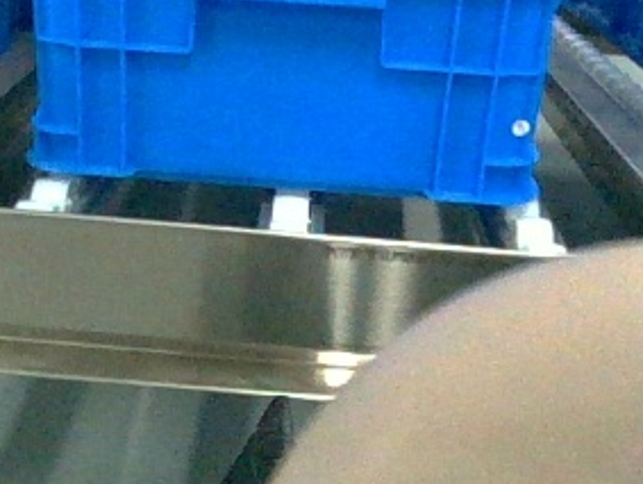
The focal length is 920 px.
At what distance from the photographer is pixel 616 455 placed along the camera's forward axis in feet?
0.214

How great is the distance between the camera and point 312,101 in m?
0.527

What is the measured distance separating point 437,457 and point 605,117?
2.205 ft

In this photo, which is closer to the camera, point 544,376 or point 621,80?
point 544,376

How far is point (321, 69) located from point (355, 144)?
0.051 meters

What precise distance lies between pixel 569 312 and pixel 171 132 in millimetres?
479

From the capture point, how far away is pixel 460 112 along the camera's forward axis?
1.733ft

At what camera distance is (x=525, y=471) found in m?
0.066

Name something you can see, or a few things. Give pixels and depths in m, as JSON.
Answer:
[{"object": "tray", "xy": [455, 110], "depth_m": 0.527}]

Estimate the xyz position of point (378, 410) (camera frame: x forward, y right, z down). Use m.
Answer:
(0.077, 0.005, 0.014)

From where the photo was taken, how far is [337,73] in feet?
1.700

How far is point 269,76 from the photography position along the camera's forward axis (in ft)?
1.705

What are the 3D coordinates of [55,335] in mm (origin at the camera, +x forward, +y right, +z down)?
(477, -140, 49)

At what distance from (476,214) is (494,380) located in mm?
519

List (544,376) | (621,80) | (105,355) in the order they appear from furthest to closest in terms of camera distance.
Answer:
1. (621,80)
2. (105,355)
3. (544,376)

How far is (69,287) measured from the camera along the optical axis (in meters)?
0.464

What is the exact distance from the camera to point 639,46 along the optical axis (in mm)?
946
